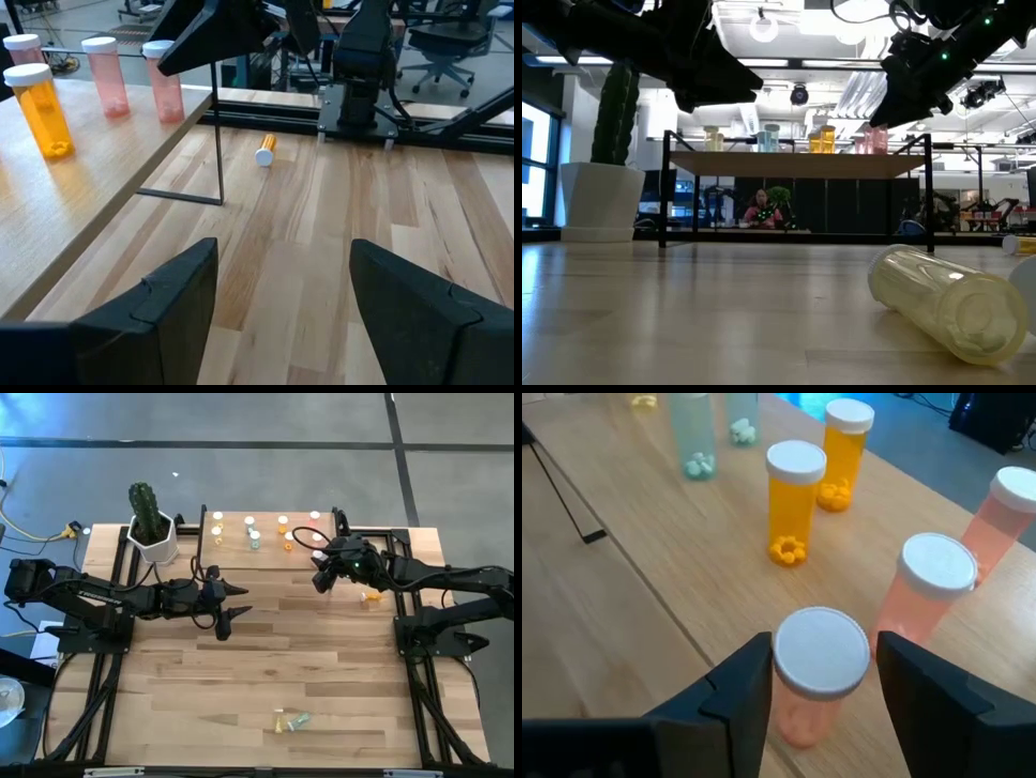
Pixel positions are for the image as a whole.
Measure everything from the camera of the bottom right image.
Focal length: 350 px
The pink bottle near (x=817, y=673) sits 9.7 cm from the camera.
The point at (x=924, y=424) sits 241.4 cm from the camera.
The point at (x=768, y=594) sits 18.1 cm from the camera.
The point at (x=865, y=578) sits 19.3 cm from the camera.
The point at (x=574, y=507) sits 43.3 cm from the camera.
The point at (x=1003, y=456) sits 220.9 cm from the camera.
